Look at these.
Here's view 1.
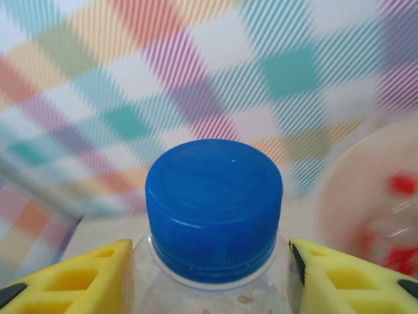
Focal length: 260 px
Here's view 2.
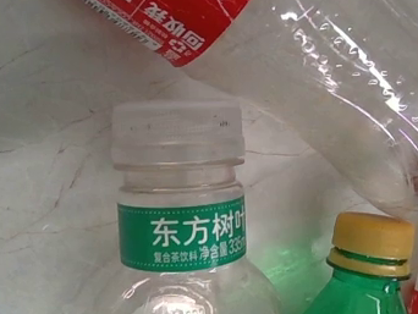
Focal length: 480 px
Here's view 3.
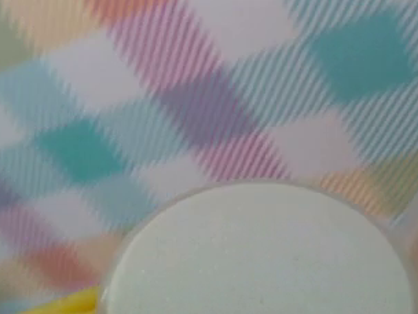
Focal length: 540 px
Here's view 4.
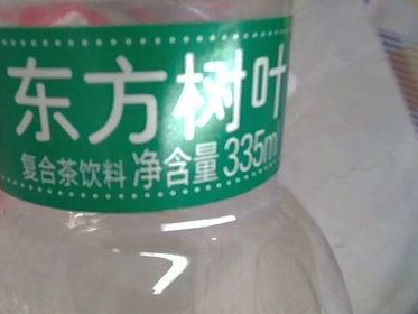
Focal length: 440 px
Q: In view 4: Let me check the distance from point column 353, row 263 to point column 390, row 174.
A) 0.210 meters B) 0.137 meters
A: B)
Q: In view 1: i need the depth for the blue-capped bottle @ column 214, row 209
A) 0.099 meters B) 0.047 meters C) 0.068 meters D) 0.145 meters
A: C)
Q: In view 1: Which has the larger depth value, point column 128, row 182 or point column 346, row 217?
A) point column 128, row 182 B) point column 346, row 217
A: A)
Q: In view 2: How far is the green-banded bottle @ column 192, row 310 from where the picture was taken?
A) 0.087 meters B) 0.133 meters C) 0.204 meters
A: B)
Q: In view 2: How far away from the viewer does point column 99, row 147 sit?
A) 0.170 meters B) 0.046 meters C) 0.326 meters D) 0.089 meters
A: A)
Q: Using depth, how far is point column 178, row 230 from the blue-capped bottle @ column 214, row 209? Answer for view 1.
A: 0.011 meters
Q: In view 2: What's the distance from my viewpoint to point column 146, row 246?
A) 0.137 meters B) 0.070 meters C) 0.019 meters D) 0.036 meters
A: A)
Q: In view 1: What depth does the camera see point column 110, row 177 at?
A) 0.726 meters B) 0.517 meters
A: A)
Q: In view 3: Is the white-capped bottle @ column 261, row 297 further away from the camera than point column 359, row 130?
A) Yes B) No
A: B)
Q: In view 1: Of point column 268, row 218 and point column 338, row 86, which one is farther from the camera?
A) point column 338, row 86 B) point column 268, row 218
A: A)
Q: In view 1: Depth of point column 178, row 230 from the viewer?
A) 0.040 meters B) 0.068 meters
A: B)
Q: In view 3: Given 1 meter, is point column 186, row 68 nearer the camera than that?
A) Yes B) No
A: A)
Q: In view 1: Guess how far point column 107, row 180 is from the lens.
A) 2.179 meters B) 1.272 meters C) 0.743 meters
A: C)
